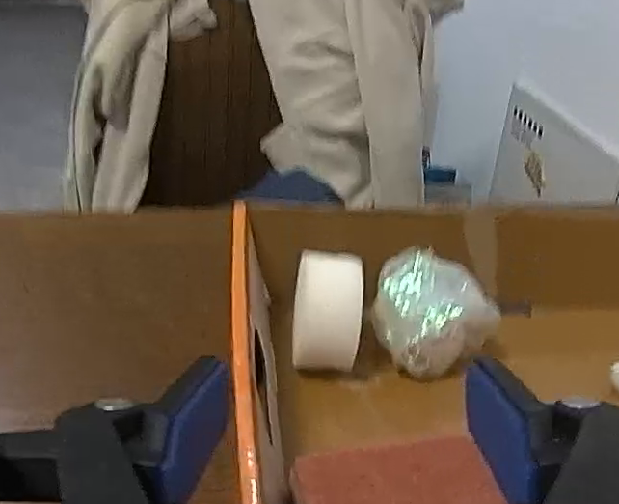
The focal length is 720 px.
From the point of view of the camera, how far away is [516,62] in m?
1.49

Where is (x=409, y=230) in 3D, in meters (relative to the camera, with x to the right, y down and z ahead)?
(0.058, -0.013, 0.420)

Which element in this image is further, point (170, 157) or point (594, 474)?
point (170, 157)

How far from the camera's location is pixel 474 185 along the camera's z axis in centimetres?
169.1

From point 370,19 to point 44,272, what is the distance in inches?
27.00

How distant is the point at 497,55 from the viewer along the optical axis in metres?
1.56

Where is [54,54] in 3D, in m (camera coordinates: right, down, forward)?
(-1.252, -0.937, 3.258)

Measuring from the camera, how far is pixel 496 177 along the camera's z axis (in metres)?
1.57

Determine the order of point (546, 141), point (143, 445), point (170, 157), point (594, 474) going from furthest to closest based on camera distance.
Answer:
point (546, 141)
point (170, 157)
point (143, 445)
point (594, 474)

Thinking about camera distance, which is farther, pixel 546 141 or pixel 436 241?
pixel 546 141

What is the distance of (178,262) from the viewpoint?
472 mm

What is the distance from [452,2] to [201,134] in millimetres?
418

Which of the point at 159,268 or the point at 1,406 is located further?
the point at 159,268

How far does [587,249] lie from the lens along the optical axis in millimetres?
444

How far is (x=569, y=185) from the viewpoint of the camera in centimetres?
130.4

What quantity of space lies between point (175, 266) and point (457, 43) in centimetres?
148.4

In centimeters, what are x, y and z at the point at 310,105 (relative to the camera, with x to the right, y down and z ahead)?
(0.1, -20.5, 99.9)

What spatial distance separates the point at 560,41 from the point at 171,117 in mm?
796

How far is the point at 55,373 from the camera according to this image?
0.36 meters

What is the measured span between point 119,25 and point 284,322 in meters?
0.64

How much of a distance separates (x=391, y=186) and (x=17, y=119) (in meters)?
1.98

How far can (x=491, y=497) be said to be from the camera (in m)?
0.28

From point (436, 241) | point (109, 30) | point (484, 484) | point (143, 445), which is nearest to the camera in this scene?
point (143, 445)
